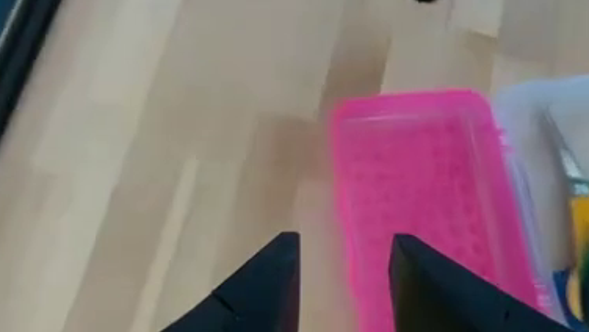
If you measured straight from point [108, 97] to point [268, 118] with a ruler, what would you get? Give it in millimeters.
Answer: roughly 133 mm
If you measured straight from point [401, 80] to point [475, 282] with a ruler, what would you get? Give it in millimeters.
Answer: roughly 379 mm
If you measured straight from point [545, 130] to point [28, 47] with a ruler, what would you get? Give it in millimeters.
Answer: roughly 430 mm
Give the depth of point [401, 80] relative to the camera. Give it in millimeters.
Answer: roughly 441 mm
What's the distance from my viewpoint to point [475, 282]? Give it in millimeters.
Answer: roughly 79 mm
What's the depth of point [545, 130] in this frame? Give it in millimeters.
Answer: roughly 413 mm
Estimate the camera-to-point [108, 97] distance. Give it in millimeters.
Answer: roughly 422 mm
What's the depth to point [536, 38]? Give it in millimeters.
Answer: roughly 459 mm
